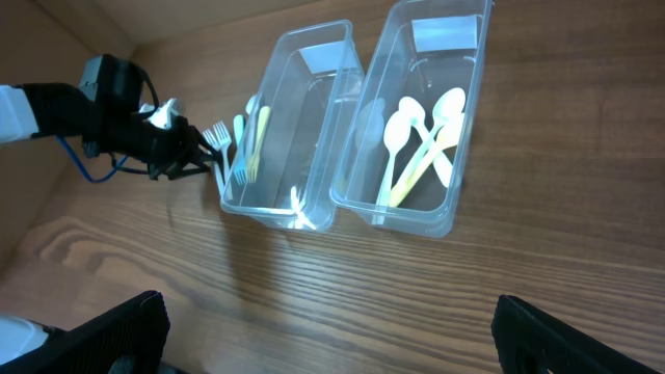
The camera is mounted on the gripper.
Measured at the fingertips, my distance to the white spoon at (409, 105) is 43.8 centimetres.
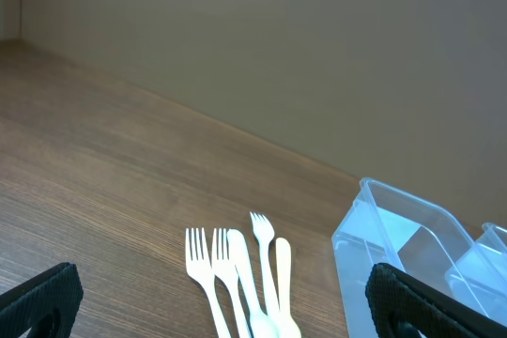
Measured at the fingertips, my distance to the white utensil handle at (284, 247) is 28.9 centimetres.
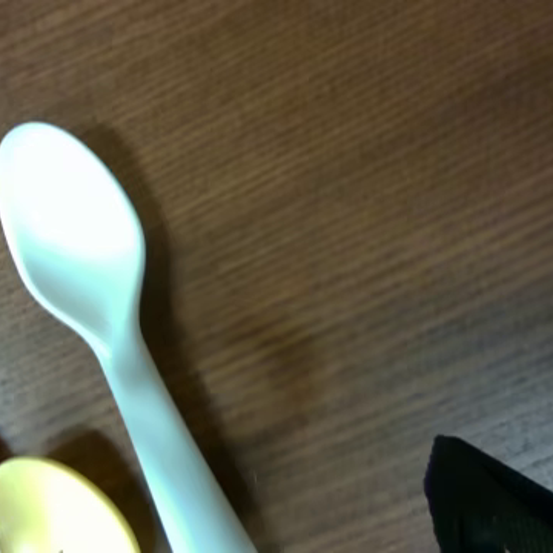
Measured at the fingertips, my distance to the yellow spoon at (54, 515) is 5.7 centimetres.
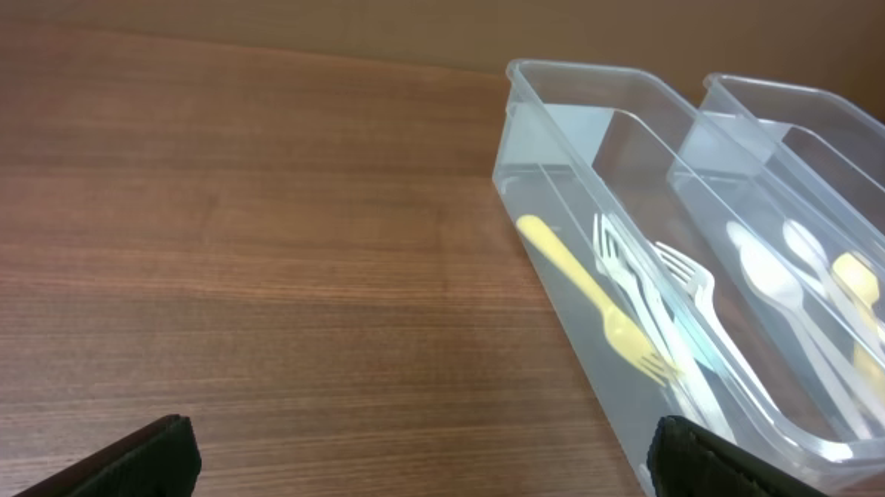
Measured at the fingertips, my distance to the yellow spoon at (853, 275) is 42.6 centimetres.
